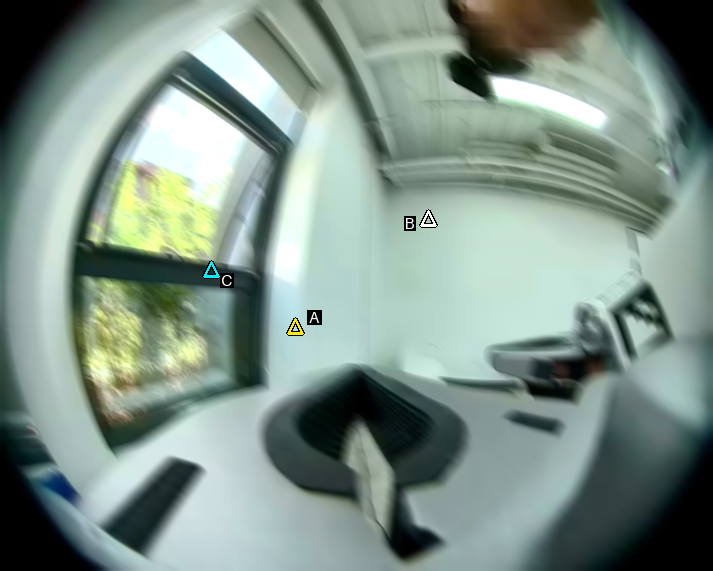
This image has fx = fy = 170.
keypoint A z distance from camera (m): 0.69
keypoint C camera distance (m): 0.55
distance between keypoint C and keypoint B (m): 2.05
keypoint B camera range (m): 1.83
